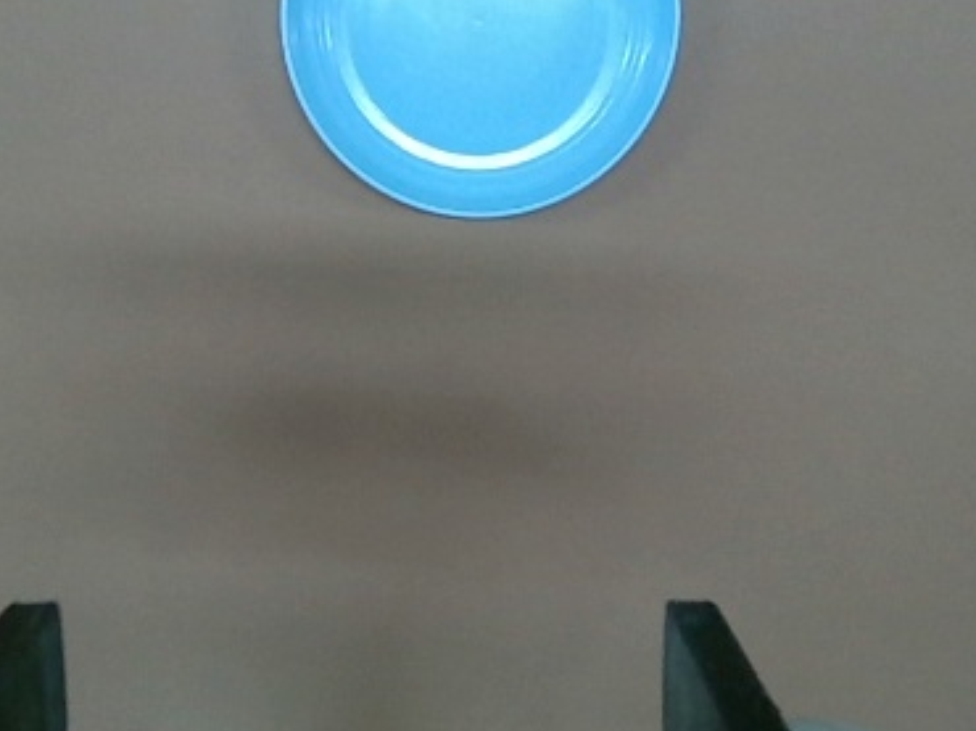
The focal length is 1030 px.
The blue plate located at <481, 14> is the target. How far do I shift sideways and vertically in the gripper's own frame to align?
right by 3.6 centimetres / up by 14.3 centimetres
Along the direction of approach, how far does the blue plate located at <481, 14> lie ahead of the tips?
37.2 centimetres
